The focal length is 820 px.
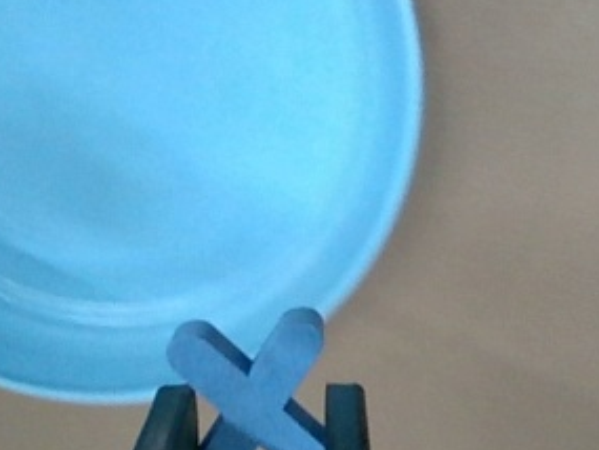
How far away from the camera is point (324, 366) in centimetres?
28.9

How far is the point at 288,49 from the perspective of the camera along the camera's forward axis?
0.246 meters

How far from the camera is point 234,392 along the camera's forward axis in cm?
15.9

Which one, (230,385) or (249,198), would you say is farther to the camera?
(249,198)

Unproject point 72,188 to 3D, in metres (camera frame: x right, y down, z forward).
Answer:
(-0.074, -0.012, 0.268)

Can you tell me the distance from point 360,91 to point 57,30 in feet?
0.320

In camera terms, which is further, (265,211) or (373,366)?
(373,366)

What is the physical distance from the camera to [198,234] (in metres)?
0.268

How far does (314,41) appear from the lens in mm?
242

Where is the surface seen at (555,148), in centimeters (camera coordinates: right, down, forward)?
(8.1, -2.5, 25.5)

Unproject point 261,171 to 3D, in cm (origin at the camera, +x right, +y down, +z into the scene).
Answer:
(-1.2, -1.7, 25.9)

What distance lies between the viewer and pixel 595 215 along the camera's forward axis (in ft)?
0.860

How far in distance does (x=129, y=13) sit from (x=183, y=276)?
0.087 m

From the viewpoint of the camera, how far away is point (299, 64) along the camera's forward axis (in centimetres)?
24.7

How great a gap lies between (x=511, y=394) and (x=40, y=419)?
168 millimetres

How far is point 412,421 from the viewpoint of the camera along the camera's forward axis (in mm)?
293

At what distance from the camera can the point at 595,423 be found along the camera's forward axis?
0.288 meters

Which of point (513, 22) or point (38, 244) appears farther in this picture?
point (38, 244)

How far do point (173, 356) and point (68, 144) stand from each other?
12.6cm

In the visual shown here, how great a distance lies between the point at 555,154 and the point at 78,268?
0.160m

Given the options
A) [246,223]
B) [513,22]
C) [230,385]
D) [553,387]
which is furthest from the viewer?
[553,387]

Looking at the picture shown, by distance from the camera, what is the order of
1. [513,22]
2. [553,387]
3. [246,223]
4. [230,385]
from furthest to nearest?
[553,387]
[246,223]
[513,22]
[230,385]
